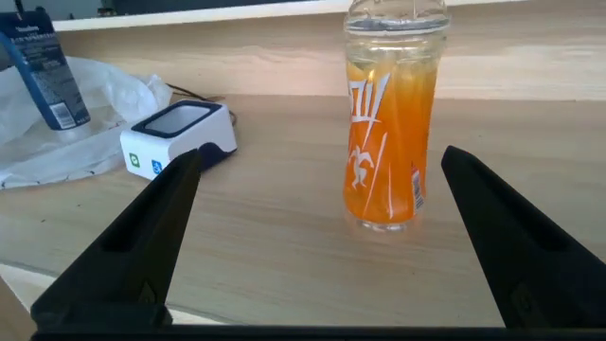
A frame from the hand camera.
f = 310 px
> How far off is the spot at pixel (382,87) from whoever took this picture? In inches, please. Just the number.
7.9
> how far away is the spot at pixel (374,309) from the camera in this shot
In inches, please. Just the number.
7.9
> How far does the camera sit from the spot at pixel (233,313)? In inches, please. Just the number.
8.0
